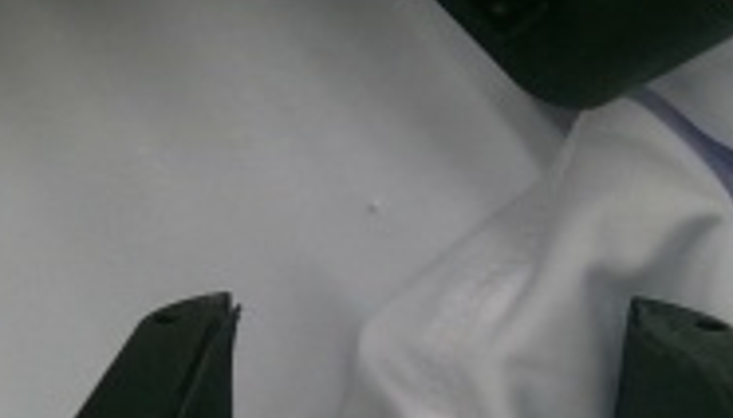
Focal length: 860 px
* **the point at [687, 388] depth estimate:** 2.9 inches
* **farther item, the point at [431, 112] vs the point at [96, 41]:** The point at [96, 41]
* **lens-to-point at [644, 21] distance:** 3.4 inches
* **the point at [147, 266] distance from viewpoint:** 5.5 inches
